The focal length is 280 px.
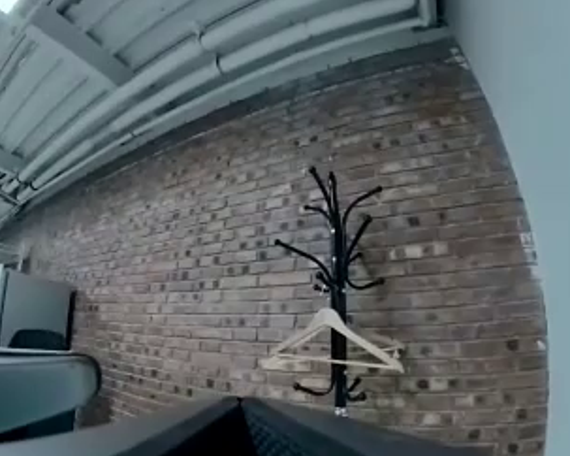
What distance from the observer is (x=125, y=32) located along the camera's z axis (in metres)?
1.38

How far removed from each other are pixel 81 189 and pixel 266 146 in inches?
70.98

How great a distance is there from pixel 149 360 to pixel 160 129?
1.45m

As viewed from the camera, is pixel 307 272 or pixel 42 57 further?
pixel 42 57

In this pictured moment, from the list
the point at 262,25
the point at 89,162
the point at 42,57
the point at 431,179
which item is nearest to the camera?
the point at 431,179

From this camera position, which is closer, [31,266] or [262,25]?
[262,25]

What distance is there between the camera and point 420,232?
992mm

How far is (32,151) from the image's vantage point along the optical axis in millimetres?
2248

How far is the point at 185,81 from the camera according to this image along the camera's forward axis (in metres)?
1.37

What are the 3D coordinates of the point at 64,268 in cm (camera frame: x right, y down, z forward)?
(-178.3, 29.0, 188.9)

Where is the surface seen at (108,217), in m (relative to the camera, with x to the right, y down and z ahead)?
(-1.237, -0.100, 1.780)

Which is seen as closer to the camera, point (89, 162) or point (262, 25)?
point (262, 25)

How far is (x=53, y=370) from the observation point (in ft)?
0.27

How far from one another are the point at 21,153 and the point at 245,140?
2654mm

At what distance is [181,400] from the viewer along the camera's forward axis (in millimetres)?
1137

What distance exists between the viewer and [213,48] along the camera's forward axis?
1206 millimetres

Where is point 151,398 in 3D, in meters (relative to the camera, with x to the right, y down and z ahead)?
(-0.678, 0.878, 1.205)

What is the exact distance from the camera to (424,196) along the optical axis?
3.356 feet

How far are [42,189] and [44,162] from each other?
0.52 meters

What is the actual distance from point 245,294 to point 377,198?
0.66 metres

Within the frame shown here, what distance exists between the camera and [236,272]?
4.046 ft

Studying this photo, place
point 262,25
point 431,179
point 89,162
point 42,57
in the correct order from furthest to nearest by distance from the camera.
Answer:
point 89,162 > point 42,57 > point 262,25 > point 431,179

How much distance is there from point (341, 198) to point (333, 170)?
0.14m
